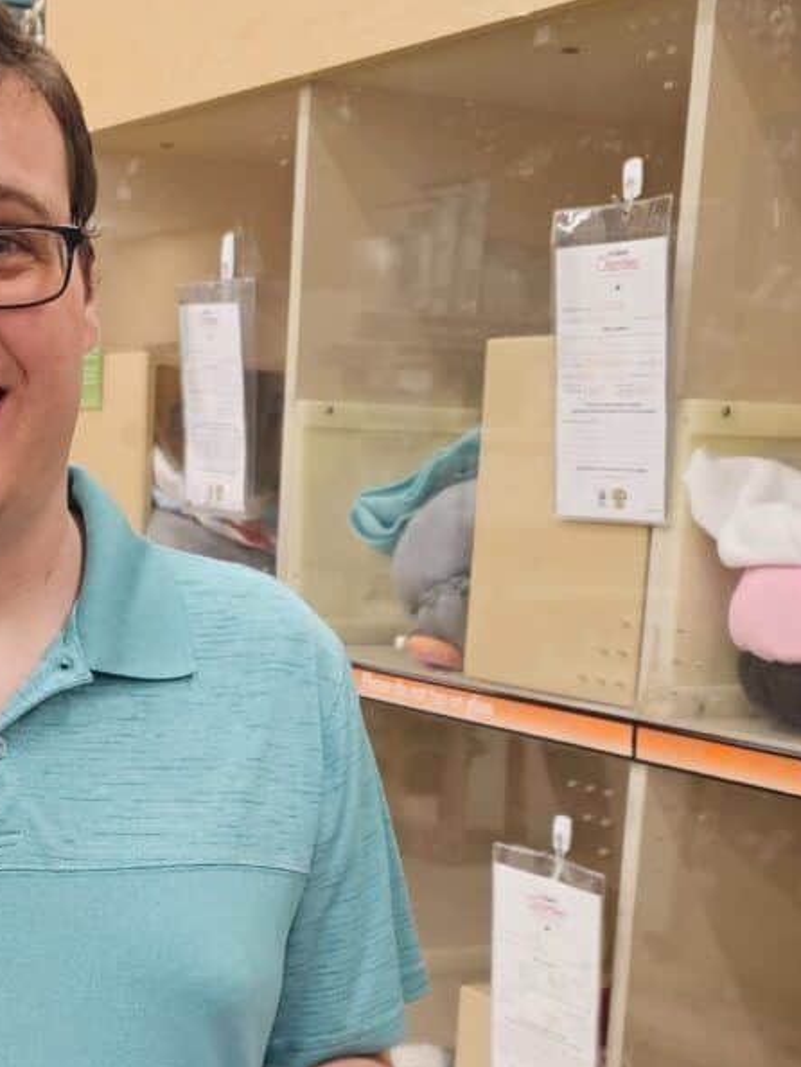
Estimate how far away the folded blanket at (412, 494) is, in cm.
216.6
